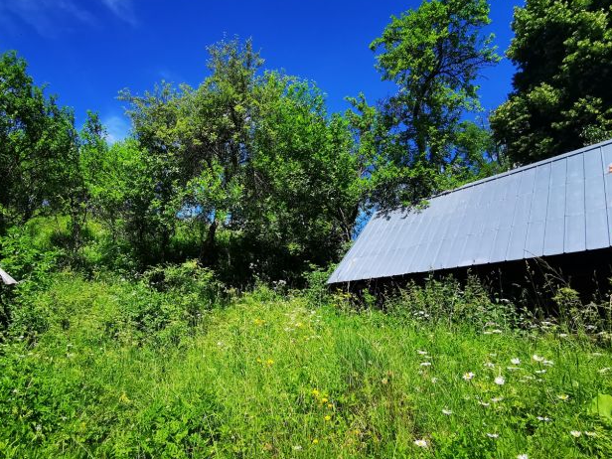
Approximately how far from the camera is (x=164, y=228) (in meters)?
14.7

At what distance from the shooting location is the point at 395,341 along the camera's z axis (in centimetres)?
522

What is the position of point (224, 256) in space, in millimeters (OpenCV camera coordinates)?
(-4414, 1457, 17960)

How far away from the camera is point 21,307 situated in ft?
22.3

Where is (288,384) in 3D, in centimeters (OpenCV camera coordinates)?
(-22, 183, 403)

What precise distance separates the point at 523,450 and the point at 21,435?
388 centimetres

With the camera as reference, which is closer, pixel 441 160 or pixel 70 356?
pixel 70 356

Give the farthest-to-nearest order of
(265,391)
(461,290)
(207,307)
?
(207,307) → (461,290) → (265,391)

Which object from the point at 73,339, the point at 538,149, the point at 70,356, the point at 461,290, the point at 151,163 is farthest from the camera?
the point at 538,149

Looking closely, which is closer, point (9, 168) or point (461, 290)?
point (461, 290)

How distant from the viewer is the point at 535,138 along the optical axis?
18.1 m

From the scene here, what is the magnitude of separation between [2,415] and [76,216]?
741 inches

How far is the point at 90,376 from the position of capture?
176 inches

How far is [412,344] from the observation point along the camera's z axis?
502cm

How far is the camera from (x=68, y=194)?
699 inches

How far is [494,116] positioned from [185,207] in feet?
55.0

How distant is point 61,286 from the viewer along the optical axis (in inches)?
403

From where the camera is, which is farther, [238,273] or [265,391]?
[238,273]

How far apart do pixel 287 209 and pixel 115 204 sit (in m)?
7.74

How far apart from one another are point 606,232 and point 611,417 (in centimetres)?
429

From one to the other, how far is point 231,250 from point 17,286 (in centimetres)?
1101

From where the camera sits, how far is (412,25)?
16.6 meters

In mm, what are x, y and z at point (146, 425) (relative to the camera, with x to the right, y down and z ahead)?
(-1549, 1897, 3172)
